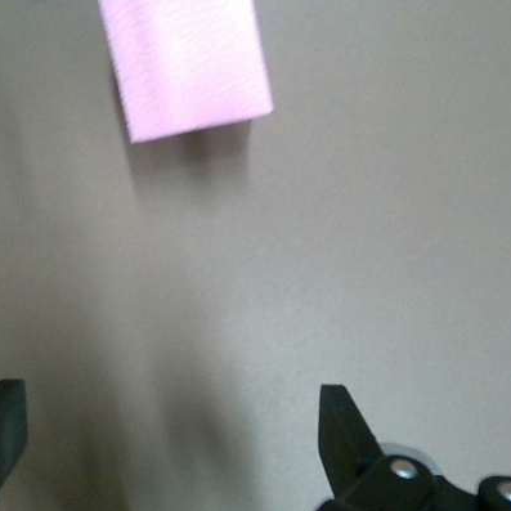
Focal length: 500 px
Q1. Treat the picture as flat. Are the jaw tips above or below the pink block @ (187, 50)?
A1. below

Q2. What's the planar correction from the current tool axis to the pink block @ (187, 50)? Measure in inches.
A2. right by 0.1 inches, up by 5.0 inches

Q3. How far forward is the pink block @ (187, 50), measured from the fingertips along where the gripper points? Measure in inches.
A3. approx. 1.8 inches

